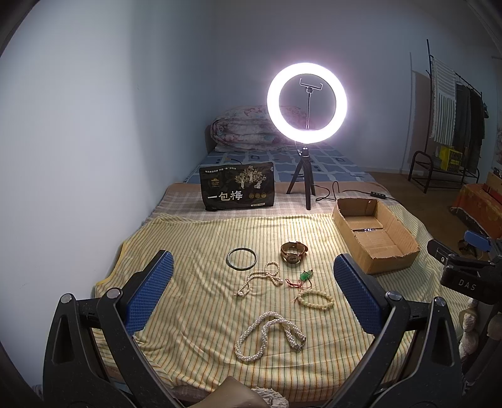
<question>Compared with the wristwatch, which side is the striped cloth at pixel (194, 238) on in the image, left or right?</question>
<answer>Left</answer>
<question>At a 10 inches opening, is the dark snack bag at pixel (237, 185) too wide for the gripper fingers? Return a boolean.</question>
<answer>False</answer>
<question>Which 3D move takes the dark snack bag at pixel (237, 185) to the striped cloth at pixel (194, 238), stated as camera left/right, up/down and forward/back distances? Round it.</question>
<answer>4 inches left; 6 inches down; 5 inches back</answer>
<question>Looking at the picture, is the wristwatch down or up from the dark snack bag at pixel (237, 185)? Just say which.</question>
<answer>Down</answer>
